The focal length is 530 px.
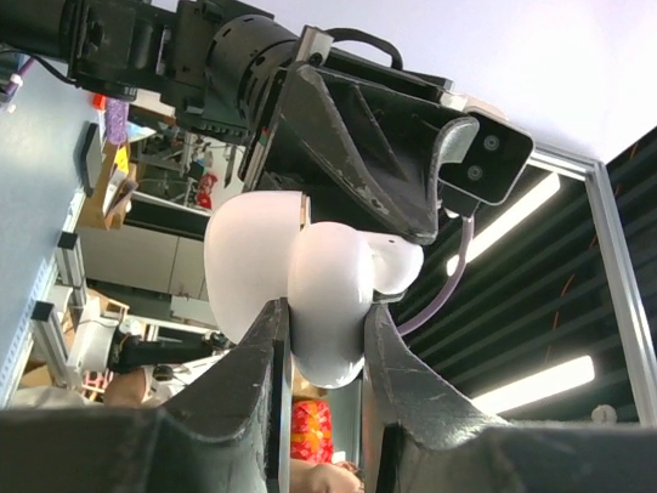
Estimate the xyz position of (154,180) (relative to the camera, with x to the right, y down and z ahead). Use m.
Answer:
(-1.627, -0.620, 4.894)

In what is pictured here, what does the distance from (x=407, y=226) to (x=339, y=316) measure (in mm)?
37

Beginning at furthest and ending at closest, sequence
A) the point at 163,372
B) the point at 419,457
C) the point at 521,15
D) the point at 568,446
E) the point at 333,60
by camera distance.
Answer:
the point at 163,372 > the point at 521,15 > the point at 333,60 > the point at 419,457 > the point at 568,446

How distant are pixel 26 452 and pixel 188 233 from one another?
181.35 inches

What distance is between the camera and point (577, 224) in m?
2.836

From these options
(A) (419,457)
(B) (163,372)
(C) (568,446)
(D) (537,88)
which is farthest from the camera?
(B) (163,372)

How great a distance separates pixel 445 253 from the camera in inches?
149.84

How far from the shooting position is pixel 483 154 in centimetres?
28.2

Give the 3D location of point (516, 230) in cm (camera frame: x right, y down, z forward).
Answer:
(116.8, -10.2, 326.4)

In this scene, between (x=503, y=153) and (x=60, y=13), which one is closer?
(x=503, y=153)

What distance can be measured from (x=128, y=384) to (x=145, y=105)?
587mm

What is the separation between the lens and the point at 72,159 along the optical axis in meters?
0.822

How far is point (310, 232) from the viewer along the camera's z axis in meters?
0.132

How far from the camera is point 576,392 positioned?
8.546 feet

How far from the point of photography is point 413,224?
15.3 cm

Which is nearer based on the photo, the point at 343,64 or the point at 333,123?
the point at 333,123

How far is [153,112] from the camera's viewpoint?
3.627ft

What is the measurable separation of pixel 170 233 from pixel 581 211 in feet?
10.280

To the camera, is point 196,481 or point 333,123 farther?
point 333,123

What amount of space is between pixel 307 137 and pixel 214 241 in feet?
0.201

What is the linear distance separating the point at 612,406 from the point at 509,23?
232.9 centimetres

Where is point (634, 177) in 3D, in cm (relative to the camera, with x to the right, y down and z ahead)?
(146.0, -32.8, 249.8)

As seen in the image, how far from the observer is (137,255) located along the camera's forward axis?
14.171 ft
